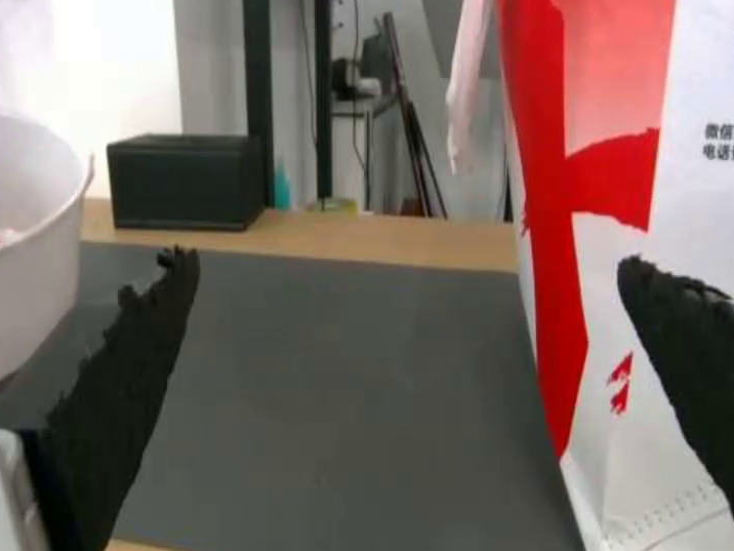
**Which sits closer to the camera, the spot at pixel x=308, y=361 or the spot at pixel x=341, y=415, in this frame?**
the spot at pixel x=341, y=415

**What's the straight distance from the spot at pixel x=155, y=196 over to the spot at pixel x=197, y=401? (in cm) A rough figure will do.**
42 cm

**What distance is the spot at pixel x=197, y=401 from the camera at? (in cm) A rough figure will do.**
39 cm

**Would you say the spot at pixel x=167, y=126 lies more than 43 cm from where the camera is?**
yep

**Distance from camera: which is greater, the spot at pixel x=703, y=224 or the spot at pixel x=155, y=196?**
the spot at pixel x=155, y=196

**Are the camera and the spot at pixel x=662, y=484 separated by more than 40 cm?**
nope

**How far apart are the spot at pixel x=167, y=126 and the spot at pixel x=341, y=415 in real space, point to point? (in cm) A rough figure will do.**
66 cm

